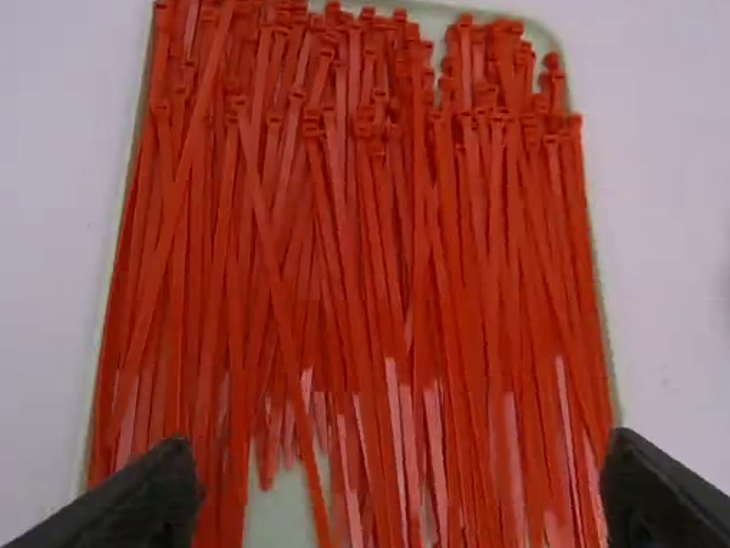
range to point (131, 46): 33cm
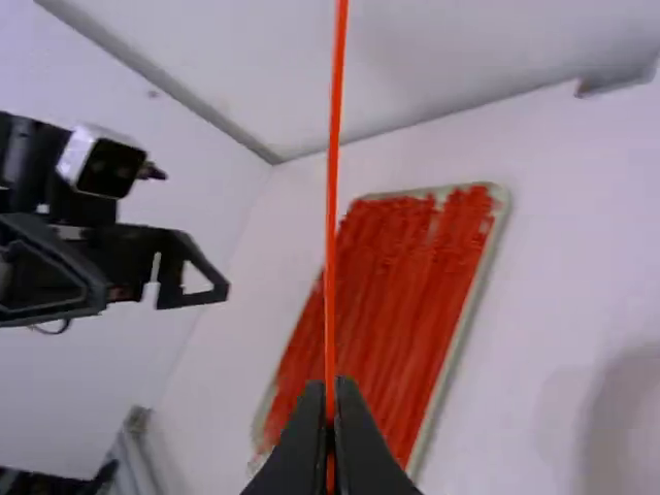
range to point (638, 21): 37cm
